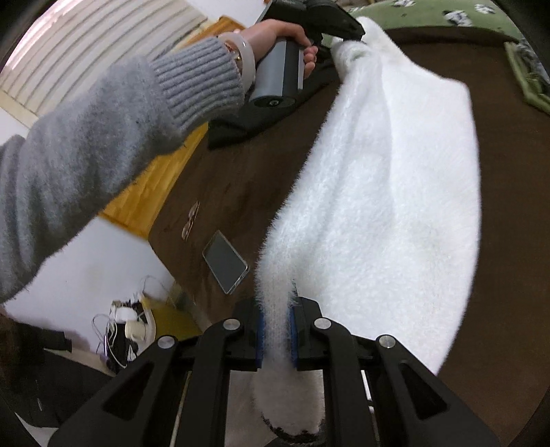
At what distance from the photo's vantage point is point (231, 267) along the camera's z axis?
1.400 feet

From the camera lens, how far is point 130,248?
89.2 centimetres

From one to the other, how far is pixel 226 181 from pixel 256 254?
0.967 feet

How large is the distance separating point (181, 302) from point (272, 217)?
961 millimetres

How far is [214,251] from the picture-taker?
0.48m

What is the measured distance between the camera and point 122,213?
77.1 cm

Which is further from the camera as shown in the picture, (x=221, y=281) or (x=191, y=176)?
(x=191, y=176)

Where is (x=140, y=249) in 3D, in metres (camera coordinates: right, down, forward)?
(-0.692, 0.106, 0.932)

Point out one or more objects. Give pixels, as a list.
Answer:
- fluffy white sweater [395, 179]

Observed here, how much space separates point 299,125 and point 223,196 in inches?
11.19

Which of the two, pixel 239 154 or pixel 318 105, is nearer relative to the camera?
pixel 318 105

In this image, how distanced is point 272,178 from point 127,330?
0.89 metres

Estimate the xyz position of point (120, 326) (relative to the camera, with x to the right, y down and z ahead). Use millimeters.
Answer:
(-781, 494, 779)

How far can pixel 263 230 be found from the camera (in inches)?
16.52

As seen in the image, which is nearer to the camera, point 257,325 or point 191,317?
point 257,325

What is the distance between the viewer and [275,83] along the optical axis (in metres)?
0.16

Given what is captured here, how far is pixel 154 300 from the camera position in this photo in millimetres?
957

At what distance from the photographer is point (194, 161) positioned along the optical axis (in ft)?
2.84
